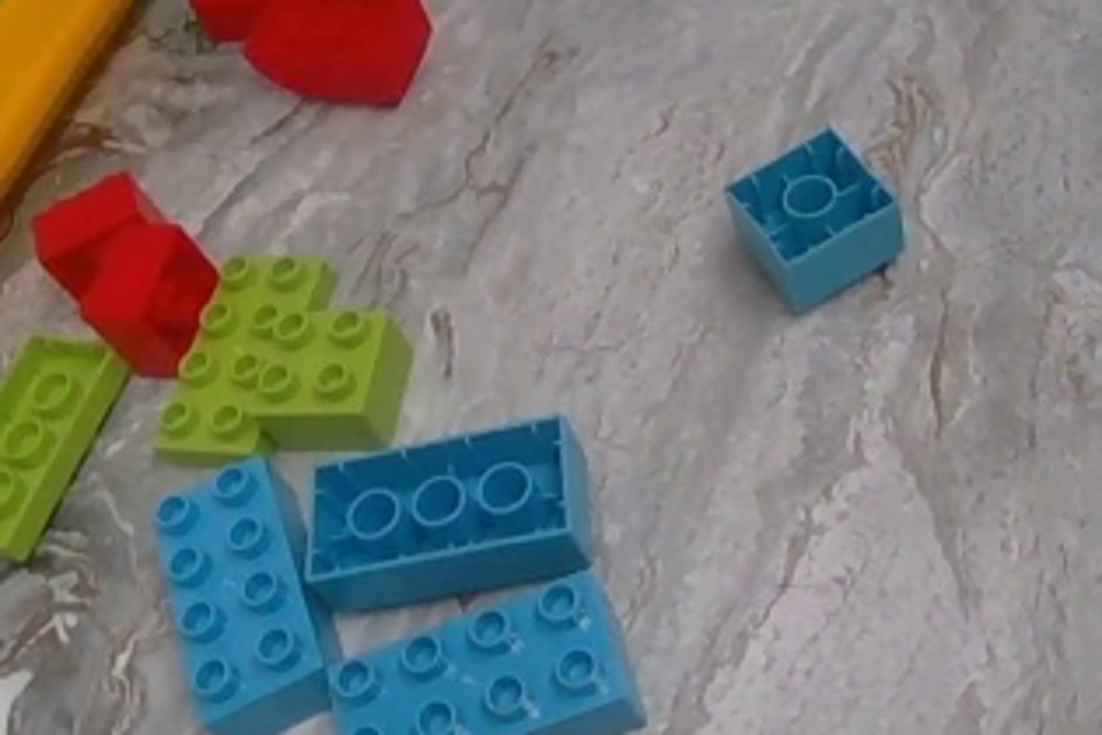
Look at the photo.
How broad is the red lego @ 155,288 (inches)?
Answer:
1
If I'm looking through this camera, how far away is the red lego @ 155,288 (inches)?
Answer:
14
Based on this photo, what's the distance between the red lego @ 155,288 and the wide lime green brick @ 43,414 (inches)?
Answer:
2
